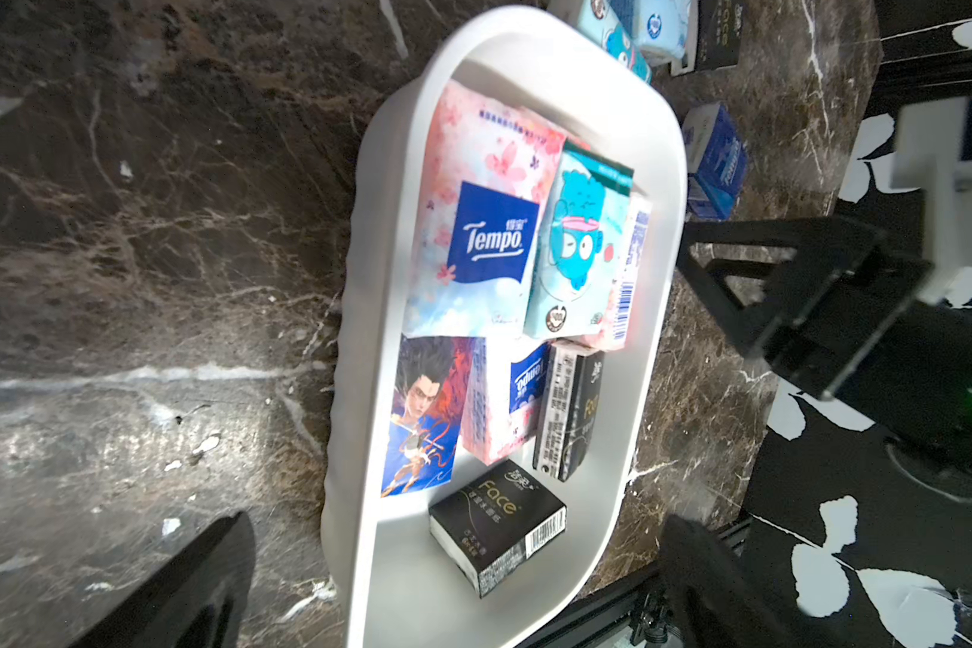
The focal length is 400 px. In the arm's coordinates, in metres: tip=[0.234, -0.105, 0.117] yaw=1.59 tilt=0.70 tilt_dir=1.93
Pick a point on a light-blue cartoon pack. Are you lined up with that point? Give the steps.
Light-blue cartoon pack: pixel (581, 227)
Going straight down, the gripper lands at: (317, 387)
Gap right in the image ≈ 0.087 m
Gap up in the image ≈ 0.062 m
Image right, in the arm's axes = (cos(yaw), sin(yaw)) = (cos(1.59), sin(1.59)) = (-0.019, 1.000)
Image up, in the arm's axes = (-sin(yaw), cos(yaw)) = (-1.000, -0.019)
Move = gap right × image right + gap up × image up = 0.087 × (-0.019, 1.000) + 0.062 × (-1.000, -0.019) = (-0.064, 0.086) m
Target = tip + move = (0.234, -0.105) + (-0.064, 0.086) = (0.170, -0.019) m
Length of the move = √((-0.064)² + 0.086²) = 0.107 m
Lined up (within 0.02 m)? 0.107 ≥ 0.02, so no
